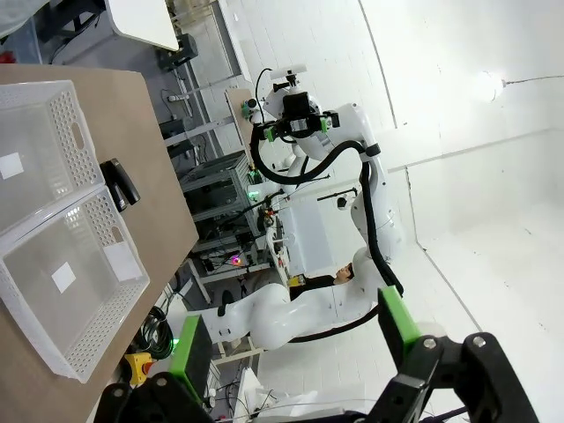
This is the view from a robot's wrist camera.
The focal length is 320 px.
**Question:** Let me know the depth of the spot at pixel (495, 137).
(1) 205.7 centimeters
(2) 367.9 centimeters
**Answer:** (2) 367.9 centimeters

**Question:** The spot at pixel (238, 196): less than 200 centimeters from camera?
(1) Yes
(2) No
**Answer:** (2) No

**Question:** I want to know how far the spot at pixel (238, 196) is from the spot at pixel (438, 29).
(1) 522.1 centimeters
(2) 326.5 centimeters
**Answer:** (2) 326.5 centimeters

